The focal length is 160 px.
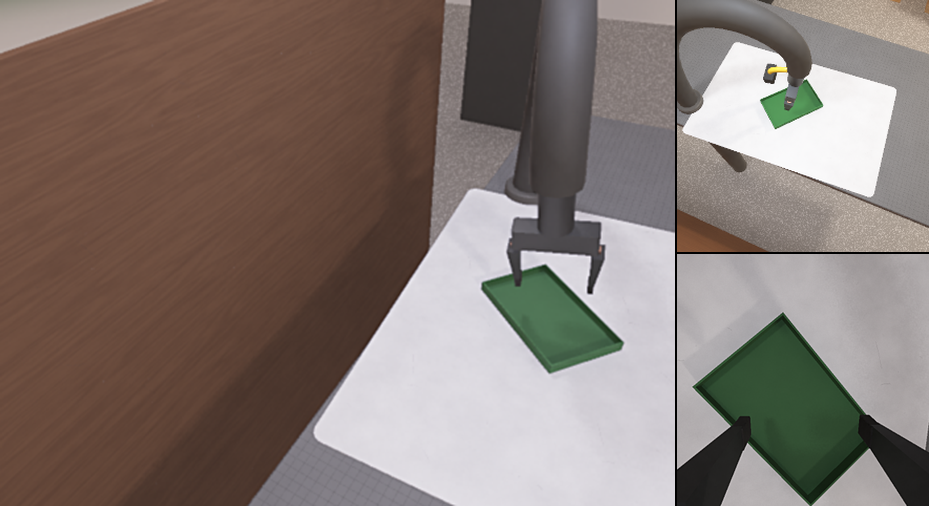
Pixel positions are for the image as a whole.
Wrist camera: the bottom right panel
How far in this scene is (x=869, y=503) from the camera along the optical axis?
0.226 m

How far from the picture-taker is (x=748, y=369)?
0.183 metres

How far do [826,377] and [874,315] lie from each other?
10.2cm

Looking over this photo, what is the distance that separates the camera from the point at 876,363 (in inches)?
8.63

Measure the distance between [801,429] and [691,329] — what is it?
0.166m

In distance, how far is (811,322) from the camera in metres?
0.199

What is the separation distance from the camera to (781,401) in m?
0.192

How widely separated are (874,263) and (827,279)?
2.68 inches

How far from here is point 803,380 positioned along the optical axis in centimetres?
19.7

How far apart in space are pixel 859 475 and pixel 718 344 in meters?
0.240

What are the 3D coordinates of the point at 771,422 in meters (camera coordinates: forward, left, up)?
(0.191, 0.037, -0.049)

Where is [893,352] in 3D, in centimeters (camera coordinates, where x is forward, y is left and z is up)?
(22.4, -11.8, 3.6)

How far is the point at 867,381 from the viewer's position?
218 millimetres

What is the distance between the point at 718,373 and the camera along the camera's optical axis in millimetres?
177
